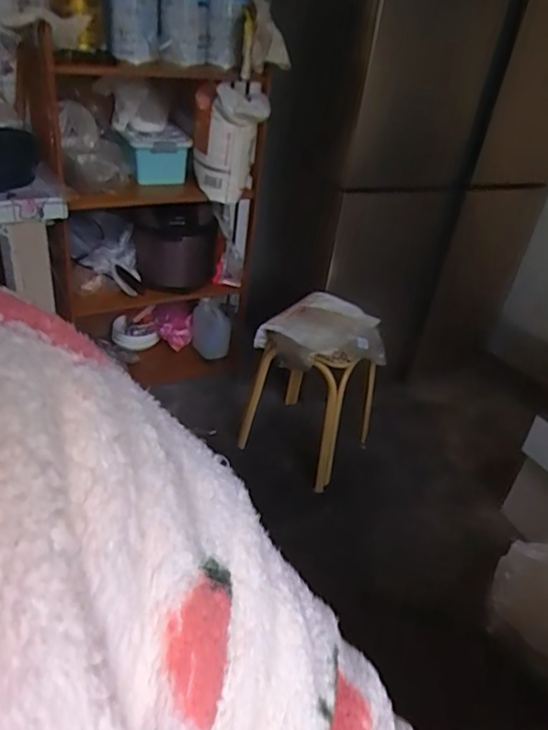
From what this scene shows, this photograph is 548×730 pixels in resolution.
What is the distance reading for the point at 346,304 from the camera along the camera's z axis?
1822mm

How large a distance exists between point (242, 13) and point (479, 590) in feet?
5.898

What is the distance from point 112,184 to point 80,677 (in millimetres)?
1668

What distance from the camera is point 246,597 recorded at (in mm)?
212

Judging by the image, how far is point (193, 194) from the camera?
181.1 centimetres

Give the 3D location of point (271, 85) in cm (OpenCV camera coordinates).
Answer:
(-0.6, -78.5, 161.2)

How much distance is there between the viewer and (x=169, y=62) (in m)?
1.577

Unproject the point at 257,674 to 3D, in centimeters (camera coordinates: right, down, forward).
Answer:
(-0.6, 11.1, 20.5)

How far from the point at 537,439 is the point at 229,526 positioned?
160.1 centimetres

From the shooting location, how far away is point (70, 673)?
138mm

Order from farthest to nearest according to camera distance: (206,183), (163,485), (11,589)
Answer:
(206,183), (163,485), (11,589)

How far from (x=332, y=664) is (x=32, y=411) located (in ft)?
0.562

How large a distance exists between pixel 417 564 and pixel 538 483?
0.501 metres

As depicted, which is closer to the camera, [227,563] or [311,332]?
[227,563]

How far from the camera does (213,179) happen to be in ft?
5.610

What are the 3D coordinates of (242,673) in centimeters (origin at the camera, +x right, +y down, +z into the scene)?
(-1.1, 10.9, 20.3)

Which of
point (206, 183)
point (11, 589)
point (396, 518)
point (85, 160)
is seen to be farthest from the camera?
point (396, 518)

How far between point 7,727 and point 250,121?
1631mm

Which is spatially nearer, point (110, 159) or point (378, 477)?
point (110, 159)

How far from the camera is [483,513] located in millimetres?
1788

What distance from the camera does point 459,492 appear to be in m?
1.830

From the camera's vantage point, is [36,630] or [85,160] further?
[85,160]

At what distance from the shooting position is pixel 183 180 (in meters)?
1.803
